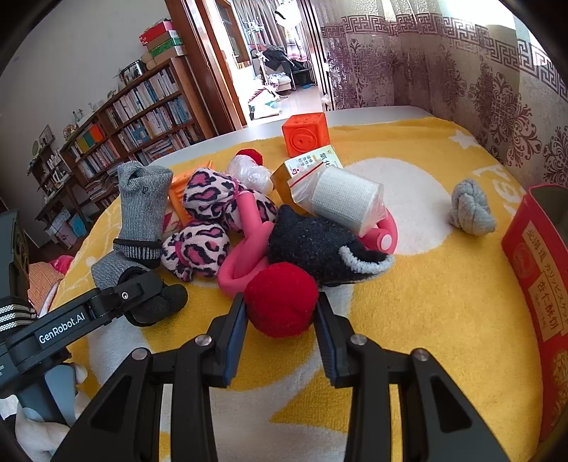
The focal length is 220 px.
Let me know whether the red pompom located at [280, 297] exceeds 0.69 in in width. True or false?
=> true
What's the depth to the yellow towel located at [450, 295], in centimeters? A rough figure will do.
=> 12 cm
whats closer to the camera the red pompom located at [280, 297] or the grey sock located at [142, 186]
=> the red pompom
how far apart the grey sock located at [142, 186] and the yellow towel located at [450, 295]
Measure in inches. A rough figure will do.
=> 10 in
